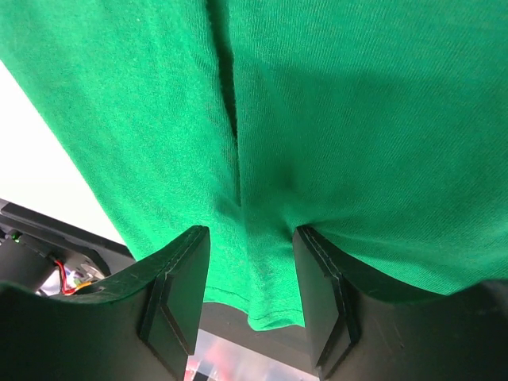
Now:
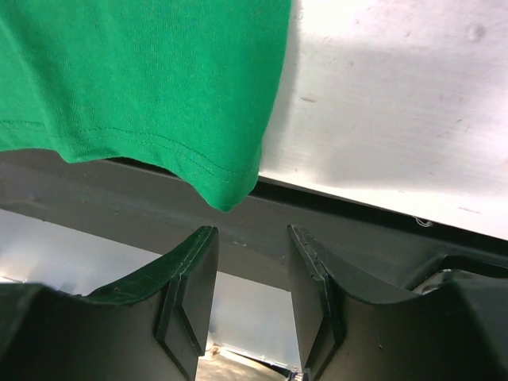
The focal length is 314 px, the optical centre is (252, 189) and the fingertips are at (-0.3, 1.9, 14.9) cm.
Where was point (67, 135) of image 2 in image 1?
[262, 317]
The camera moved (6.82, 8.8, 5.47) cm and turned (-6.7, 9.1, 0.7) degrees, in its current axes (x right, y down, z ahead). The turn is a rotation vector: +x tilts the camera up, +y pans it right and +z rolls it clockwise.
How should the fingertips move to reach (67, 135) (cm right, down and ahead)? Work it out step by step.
In image 1: (262, 317)
Lens distortion: small
Corrected for the turn = (262, 317) rotated by (6.7, -9.1, -0.7) degrees = (214, 277)
Parallax in x = 214 - 67 = 147 px
Pixels from centre = 214 - 252 = -38 px
Depth = (focal length * move right - pixels from centre * move ahead) / parallax = (314 * 6.82 - (-38) * 5.47) / 147 = (2141.48 - (-207.86)) / 147 = 2349.34 / 147 = 16.0 cm
Right of the camera ≈ -9.6 cm
Down from the camera ≈ -2.8 cm
From the fingertips = (right, down, depth) - fingertips = (-9.6, -2.8, 16.0) - (-0.3, 1.9, 14.9) = (-9.3, -4.7, 1.1) cm
Is that point where the fingertips would close? no
